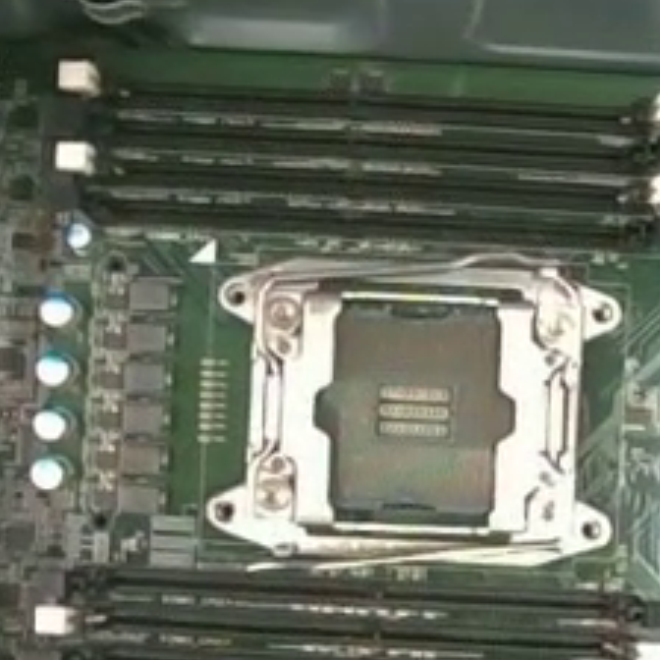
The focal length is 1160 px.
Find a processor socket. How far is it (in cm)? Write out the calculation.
Location: (413, 399)
Edges: (253, 402), (579, 415)
Size in pixels = √((579 − 253)² + (415 − 402)²) = 326 px
Physical size ≈ 8.4 cm
Distance from the camera = focal length × physical size ÷ size in pixels = 1160 × 8.4 ÷ 326 = 29.9 cm
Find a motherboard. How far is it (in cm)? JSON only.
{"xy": [322, 413], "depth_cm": 29.9}
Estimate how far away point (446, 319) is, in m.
0.300
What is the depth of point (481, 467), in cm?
30.0
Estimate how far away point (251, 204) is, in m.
0.303
